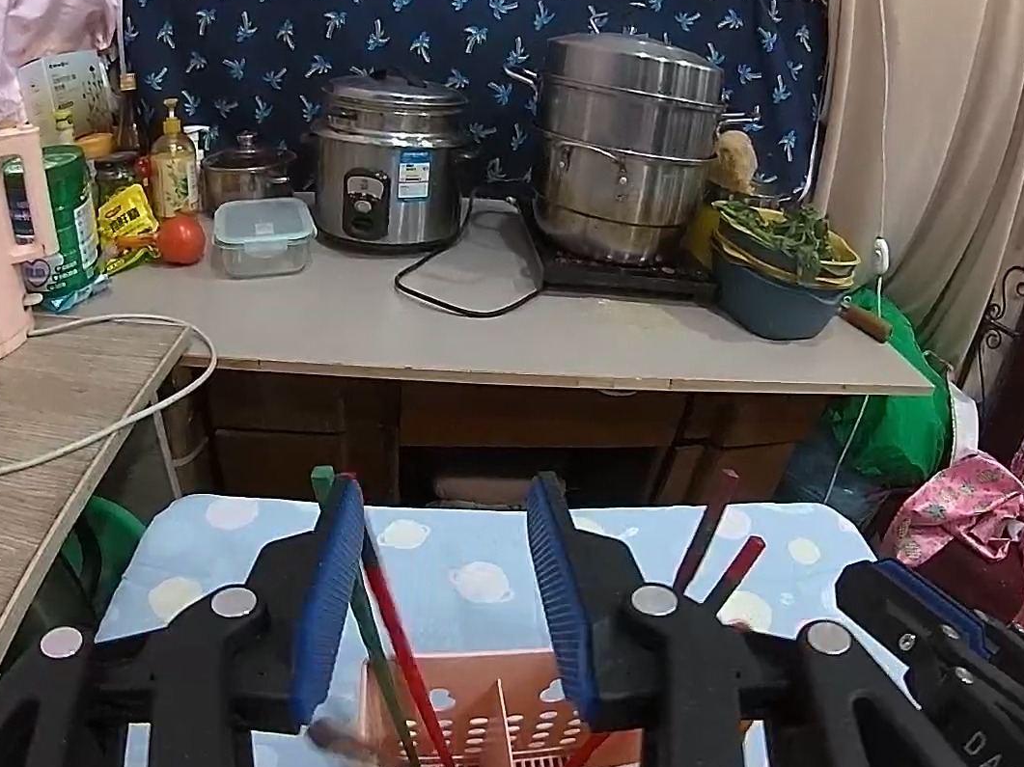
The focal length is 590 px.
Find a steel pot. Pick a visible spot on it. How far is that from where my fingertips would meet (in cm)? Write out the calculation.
Where the fingertips would meet: pixel (441, 488), depth ≈ 13.1 cm
Steel pot: pixel (390, 136), depth ≈ 83.8 cm
Forward = object depth - fingertip depth = 83.8 - 13.1 = 70.7 cm
Right of the fingertips ≈ -7.7 cm
Down from the fingertips ≈ -32.5 cm
Straight-line distance = √(forward² + right² + down²) = √(70.7² + (-7.7)² + (-32.5)²) = 78.2 cm
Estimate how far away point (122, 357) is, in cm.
57.1
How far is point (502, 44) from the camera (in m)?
1.019
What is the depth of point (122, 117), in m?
0.915
